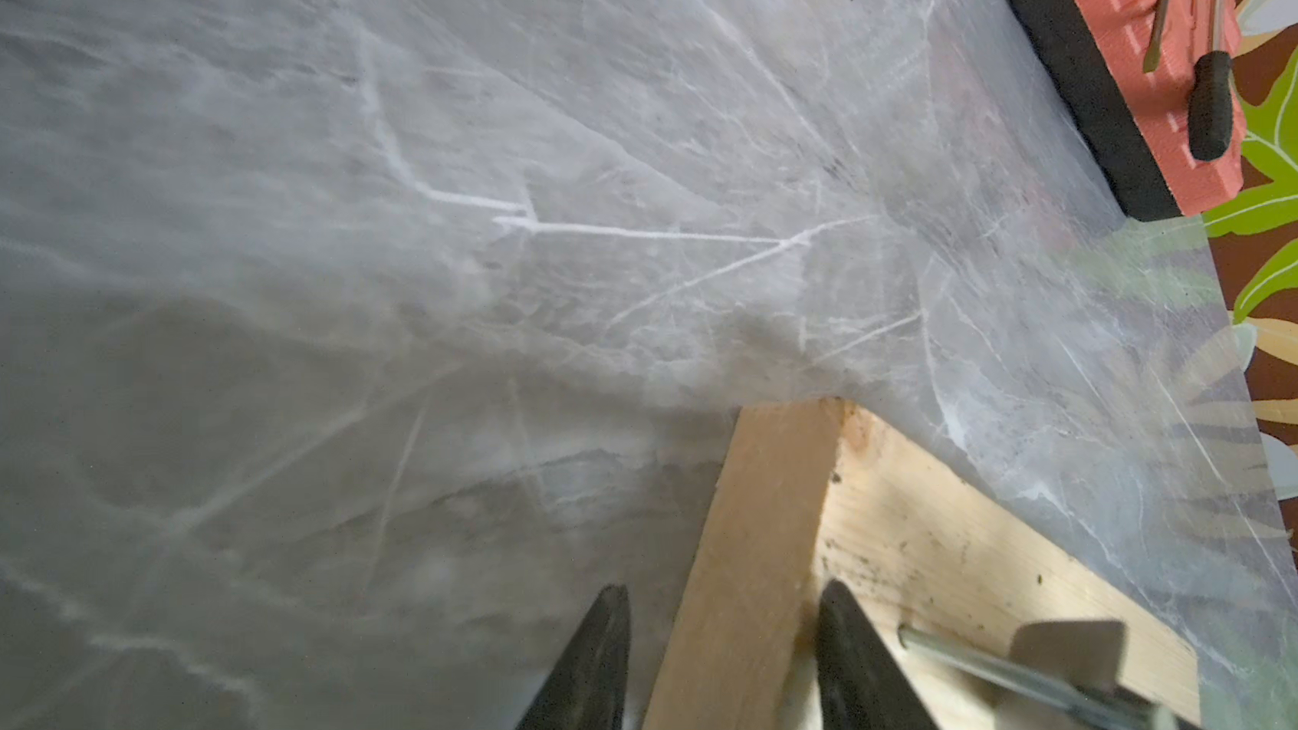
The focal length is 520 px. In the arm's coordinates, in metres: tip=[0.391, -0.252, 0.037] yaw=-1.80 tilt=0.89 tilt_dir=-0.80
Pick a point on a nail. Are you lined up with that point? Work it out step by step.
Nail: at (980, 672)
Going straight down, the gripper lands at: (644, 584)
Gap right in the picture ≈ 0.051 m
Gap up in the picture ≈ -0.014 m
Picture right, in the arm's axes = (cos(yaw), sin(yaw)) = (cos(-1.80), sin(-1.80)) = (-0.227, -0.974)
Picture up, in the arm's axes = (-sin(yaw), cos(yaw)) = (0.974, -0.227)
Move = gap right · picture right + gap up · picture up = 0.051 · (-0.227, -0.974) + (-0.014) · (0.974, -0.227) = (-0.025, -0.046) m
New position = tip + move = (0.391, -0.252) + (-0.025, -0.046) = (0.366, -0.298) m
Length of the move = √((-0.025)² + (-0.046)²) = 0.052 m
Lined up (within 0.02 m)? 0.052 ≥ 0.02, so no
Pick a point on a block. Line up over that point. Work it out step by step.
Block: at (749, 587)
Going straight down, the gripper lands at: (644, 584)
Gap right in the picture ≈ 0.013 m
Gap up in the picture ≈ 0.002 m
Picture right, in the arm's axes = (cos(yaw), sin(yaw)) = (cos(-1.80), sin(-1.80)) = (-0.227, -0.974)
Picture up, in the arm's axes = (-sin(yaw), cos(yaw)) = (0.974, -0.227)
Move = gap right · picture right + gap up · picture up = 0.013 · (-0.227, -0.974) + 0.002 · (0.974, -0.227) = (-0.001, -0.013) m
New position = tip + move = (0.391, -0.252) + (-0.001, -0.013) = (0.390, -0.265) m
Length of the move = √((-0.001)² + (-0.013)²) = 0.013 m
Already lined up (within 0.02 m)? 0.013 < 0.02, so yes
